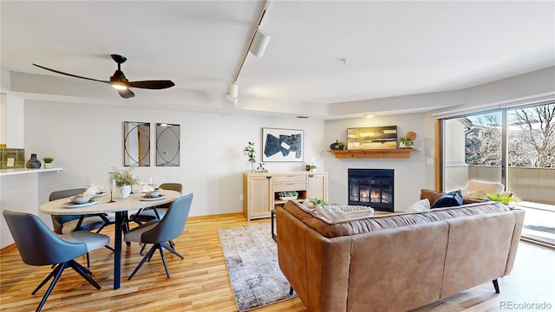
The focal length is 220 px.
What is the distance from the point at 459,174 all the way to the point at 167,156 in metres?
5.50

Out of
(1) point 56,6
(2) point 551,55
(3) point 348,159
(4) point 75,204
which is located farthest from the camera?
(3) point 348,159

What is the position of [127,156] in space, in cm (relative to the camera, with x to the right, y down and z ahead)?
(-270, 1, 388)

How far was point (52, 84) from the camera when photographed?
3.04m

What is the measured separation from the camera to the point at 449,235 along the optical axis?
1.61 metres

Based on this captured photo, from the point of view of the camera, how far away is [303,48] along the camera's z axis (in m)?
2.28

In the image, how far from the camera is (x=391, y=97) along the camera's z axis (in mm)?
4188

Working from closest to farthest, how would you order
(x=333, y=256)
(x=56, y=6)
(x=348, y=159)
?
(x=333, y=256) → (x=56, y=6) → (x=348, y=159)

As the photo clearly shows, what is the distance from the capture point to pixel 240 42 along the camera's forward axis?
7.02ft

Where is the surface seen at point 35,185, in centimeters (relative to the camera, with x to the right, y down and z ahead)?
(-378, 45, 338)

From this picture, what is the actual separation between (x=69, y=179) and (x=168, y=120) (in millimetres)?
1826

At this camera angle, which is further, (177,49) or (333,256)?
(177,49)

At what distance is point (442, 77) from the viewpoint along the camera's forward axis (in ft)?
10.4

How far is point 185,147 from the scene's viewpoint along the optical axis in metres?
4.21

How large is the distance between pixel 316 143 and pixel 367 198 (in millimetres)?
1720

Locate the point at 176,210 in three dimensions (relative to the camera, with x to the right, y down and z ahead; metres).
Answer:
(-1.04, 0.56, 2.23)

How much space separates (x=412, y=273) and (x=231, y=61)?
8.81ft

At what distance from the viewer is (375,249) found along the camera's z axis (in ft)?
4.58

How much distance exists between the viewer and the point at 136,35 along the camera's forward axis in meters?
2.00

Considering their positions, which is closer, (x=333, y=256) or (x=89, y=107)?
(x=333, y=256)

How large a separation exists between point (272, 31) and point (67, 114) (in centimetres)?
379

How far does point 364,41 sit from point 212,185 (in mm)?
3604

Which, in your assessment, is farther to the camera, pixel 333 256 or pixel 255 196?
pixel 255 196
